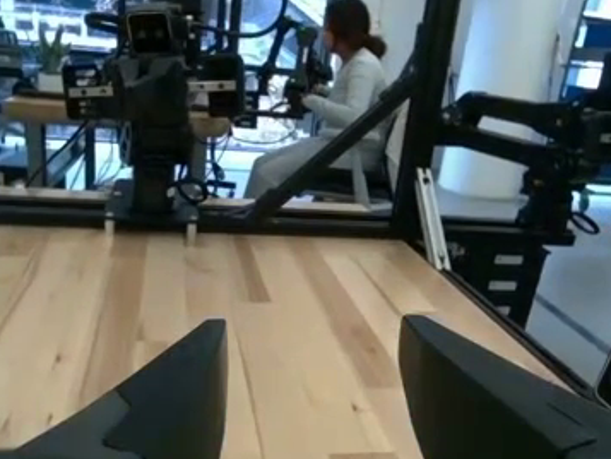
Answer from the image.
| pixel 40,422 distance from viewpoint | 14 inches. |
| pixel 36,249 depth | 24 inches. |
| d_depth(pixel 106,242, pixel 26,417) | 13 inches. |
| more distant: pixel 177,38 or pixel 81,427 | Pixel 177,38. |
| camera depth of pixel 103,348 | 17 inches. |
